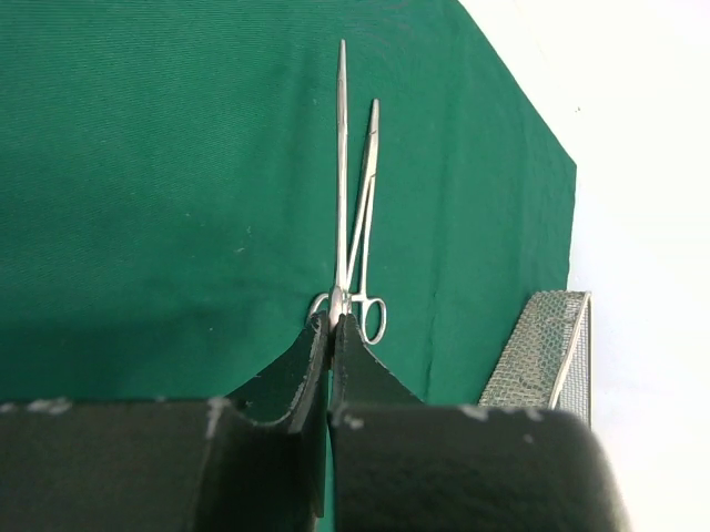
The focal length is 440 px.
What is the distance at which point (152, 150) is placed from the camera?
146 millimetres

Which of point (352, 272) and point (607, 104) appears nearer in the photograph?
point (352, 272)

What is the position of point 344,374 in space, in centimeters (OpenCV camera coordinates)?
(-0.2, 2.1, 9.1)

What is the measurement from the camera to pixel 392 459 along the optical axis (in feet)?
0.100

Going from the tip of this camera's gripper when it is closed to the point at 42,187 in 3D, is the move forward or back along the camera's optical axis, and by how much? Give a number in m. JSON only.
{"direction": "back", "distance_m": 0.028}

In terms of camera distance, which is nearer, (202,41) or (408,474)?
(408,474)

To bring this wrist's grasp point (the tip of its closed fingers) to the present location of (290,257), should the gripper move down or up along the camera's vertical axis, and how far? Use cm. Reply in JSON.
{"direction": "up", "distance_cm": 2.3}

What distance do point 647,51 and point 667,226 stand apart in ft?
1.004

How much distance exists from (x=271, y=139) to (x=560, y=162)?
56.1cm

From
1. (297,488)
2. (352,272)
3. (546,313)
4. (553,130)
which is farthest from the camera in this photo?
(553,130)

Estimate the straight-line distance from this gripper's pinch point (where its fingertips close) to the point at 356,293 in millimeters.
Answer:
96

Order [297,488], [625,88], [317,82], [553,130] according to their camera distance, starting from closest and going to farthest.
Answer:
[297,488], [317,82], [553,130], [625,88]

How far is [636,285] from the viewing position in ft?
2.456

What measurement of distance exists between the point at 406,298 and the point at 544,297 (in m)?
0.297

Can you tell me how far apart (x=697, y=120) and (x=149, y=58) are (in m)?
0.859

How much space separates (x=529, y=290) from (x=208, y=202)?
0.466m

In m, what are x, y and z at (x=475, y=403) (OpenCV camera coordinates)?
(0.117, 0.127, 0.414)

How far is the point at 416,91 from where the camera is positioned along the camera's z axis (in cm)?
28.2

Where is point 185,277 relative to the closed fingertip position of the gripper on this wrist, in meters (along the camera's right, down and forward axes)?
(-0.056, -0.015, 0.010)

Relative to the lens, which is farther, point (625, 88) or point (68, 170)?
point (625, 88)

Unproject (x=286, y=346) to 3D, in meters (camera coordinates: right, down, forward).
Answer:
(-0.031, 0.035, 0.205)

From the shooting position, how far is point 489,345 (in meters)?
0.434

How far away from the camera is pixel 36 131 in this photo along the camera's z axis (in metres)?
0.119

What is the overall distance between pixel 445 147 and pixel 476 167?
64mm

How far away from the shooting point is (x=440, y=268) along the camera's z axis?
0.331 m

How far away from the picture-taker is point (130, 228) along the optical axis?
14.2 cm

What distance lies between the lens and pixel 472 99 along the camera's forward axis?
353 millimetres
